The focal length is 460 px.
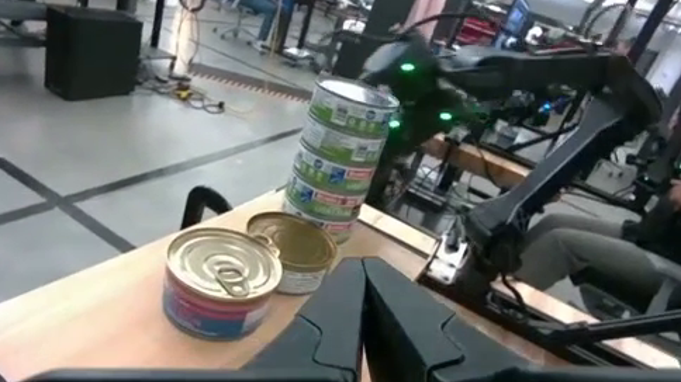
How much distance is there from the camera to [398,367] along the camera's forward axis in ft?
0.24

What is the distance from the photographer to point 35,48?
12.686ft

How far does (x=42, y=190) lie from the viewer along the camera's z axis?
2.16 m

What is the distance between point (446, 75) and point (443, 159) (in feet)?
4.07

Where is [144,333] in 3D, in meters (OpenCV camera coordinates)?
(-0.136, 0.099, 0.307)

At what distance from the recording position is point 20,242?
1801 millimetres

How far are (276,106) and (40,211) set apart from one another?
2.83m

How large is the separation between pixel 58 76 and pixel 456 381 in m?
3.81

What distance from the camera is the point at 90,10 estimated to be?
3233 mm

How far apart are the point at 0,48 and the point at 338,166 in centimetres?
436.5

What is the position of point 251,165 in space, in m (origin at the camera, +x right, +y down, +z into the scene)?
(-0.628, -0.181, 3.174)

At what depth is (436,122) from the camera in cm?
56.8

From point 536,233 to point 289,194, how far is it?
1226 millimetres

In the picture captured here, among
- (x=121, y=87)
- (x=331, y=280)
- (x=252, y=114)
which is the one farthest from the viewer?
(x=252, y=114)

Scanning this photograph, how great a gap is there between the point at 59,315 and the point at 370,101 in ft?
1.02

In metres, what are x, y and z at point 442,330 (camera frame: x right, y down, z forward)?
(0.015, 0.021, 0.068)

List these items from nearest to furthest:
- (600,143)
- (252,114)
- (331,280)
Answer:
(331,280)
(600,143)
(252,114)

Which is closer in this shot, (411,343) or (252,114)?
(411,343)

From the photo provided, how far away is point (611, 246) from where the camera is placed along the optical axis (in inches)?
57.28

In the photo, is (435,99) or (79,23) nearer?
(435,99)

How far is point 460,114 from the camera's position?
566 mm

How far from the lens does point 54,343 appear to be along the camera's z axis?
0.28m

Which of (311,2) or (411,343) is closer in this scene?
(411,343)
